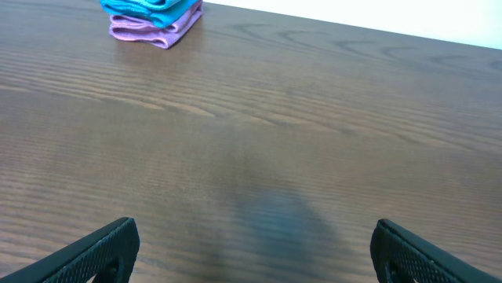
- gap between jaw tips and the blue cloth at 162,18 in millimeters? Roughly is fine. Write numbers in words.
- three hundred seventy-seven millimetres
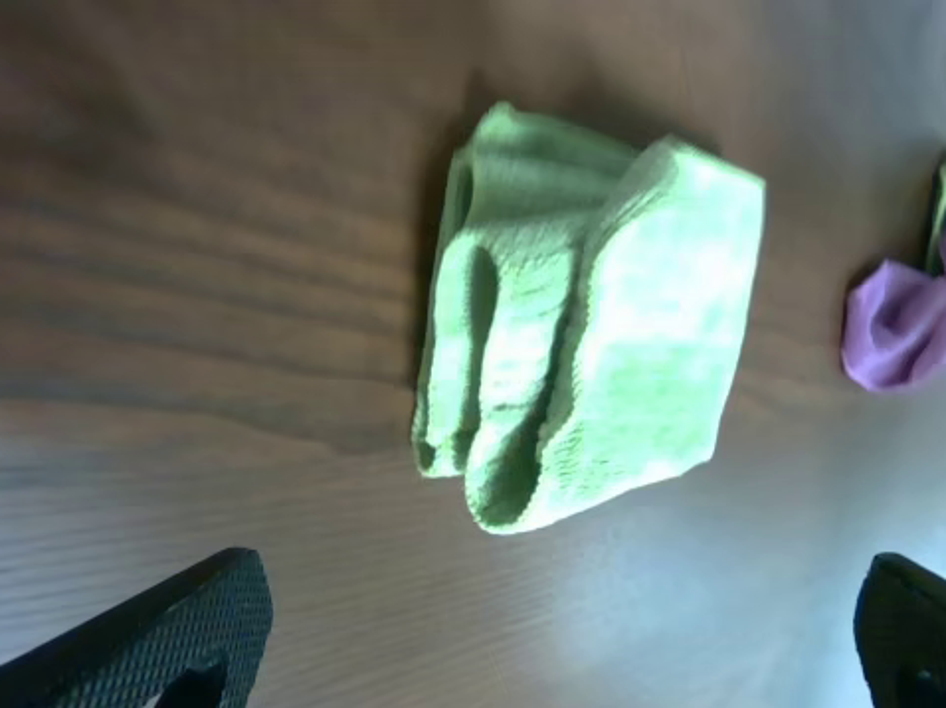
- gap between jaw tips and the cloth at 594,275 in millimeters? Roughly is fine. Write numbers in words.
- one hundred twelve millimetres
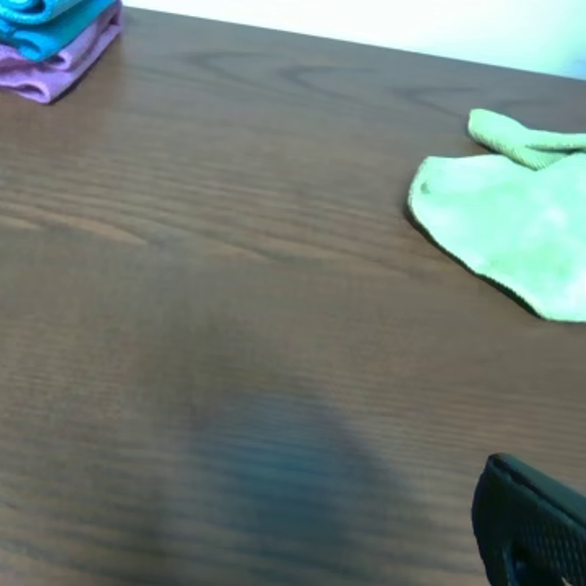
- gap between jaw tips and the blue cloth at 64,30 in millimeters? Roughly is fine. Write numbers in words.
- three hundred ninety-four millimetres
